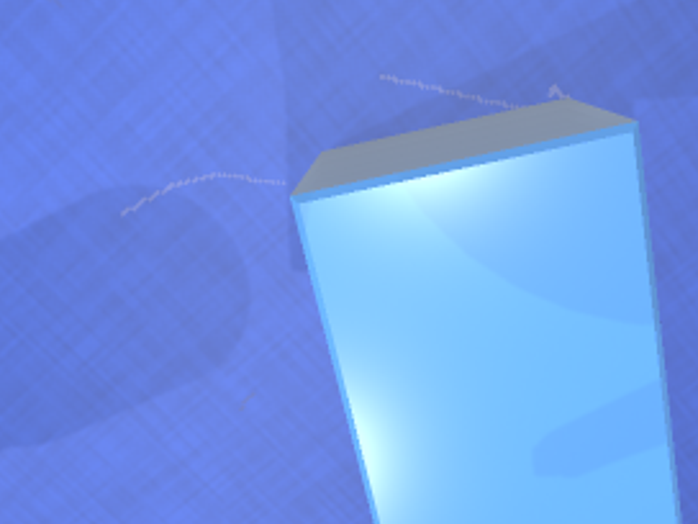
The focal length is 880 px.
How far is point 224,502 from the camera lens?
0.553 ft

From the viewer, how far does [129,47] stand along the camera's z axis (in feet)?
0.493

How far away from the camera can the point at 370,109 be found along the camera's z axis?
0.150 meters

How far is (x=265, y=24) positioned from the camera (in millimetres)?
148

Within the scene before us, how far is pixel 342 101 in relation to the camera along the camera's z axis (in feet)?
0.493

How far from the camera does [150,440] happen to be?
16.6cm

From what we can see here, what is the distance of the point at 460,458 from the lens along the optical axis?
0.112 metres
